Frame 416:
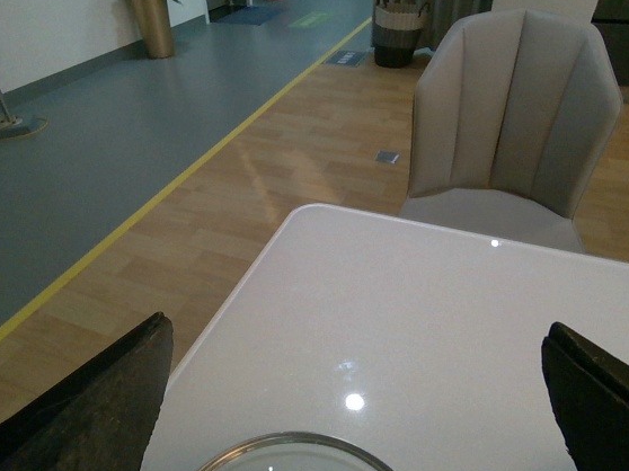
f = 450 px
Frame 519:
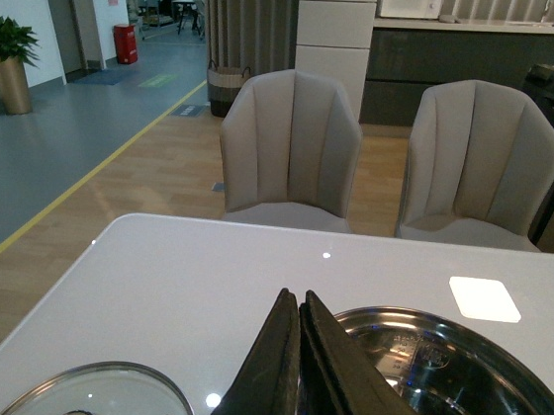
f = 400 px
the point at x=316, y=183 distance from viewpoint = 149 cm
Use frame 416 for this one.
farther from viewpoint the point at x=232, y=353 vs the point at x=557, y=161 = the point at x=557, y=161
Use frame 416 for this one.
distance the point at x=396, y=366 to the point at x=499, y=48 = 100 cm
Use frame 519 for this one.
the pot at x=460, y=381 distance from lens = 38 cm
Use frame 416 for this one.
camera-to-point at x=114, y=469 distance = 8 cm
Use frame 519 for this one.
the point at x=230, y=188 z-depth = 145 cm
